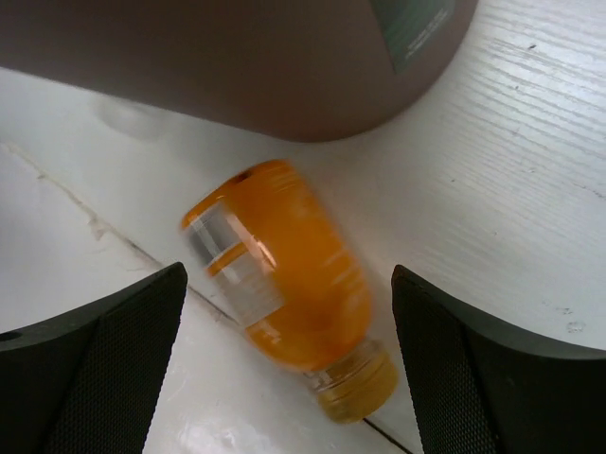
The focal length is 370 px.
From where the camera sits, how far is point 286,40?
0.080m

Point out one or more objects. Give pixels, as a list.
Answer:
- orange bottle (279, 288)

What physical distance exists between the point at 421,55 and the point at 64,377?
14.2cm

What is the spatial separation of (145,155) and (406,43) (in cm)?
19.8

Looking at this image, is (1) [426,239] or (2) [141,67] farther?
(1) [426,239]

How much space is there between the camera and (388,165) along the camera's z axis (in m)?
0.190

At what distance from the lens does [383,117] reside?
0.176 m

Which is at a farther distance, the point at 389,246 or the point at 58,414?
the point at 389,246

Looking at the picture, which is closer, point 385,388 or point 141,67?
point 141,67

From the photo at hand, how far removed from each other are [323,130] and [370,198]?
0.154 ft

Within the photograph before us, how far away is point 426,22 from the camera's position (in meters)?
0.109

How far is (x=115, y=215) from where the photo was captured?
26.7cm

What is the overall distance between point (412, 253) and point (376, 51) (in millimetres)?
109

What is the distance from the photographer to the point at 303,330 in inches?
5.79

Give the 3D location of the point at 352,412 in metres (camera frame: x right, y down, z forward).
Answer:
(0.021, 0.078, 0.160)

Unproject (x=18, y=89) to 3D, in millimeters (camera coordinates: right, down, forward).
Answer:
(-234, -118, 301)

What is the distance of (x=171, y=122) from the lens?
0.794ft

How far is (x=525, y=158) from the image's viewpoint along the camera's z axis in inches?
6.56
